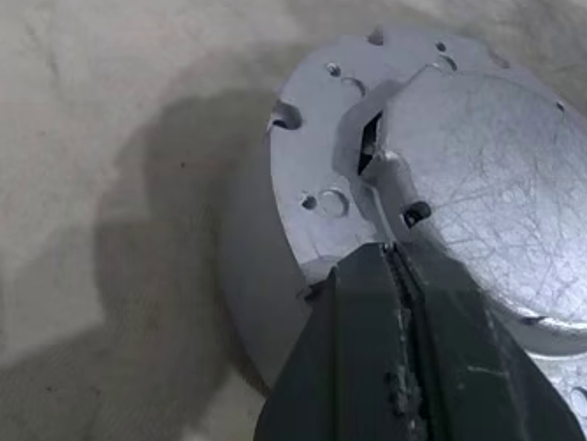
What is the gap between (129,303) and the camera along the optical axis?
126 mm

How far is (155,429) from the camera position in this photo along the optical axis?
0.382 ft

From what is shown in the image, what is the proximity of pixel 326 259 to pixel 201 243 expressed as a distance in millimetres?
42

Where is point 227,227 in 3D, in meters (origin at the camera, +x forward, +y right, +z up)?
(0.128, -0.012, -0.001)

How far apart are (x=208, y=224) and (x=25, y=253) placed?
0.117 ft

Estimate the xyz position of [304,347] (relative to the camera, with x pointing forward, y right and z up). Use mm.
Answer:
(75, 1, -14)

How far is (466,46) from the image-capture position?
0.16 m

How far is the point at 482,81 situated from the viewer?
131mm

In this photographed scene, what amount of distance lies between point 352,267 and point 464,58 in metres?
0.08

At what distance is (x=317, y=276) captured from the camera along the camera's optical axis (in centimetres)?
10.2

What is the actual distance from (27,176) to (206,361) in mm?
47

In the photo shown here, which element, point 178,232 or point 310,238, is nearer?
point 310,238

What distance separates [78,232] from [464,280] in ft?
0.25

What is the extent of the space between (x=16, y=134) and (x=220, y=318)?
52 millimetres

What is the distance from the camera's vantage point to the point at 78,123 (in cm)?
14.1

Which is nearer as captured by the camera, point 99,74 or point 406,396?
point 406,396

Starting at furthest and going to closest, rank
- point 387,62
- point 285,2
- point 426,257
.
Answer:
point 285,2, point 387,62, point 426,257

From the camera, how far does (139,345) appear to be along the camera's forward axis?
0.403 ft

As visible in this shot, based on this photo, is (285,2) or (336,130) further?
(285,2)

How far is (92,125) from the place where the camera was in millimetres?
142

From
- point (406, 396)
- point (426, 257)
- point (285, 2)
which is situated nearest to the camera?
point (406, 396)

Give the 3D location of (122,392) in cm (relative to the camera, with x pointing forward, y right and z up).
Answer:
(11.7, -2.8, -2.9)

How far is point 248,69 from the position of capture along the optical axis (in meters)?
0.17
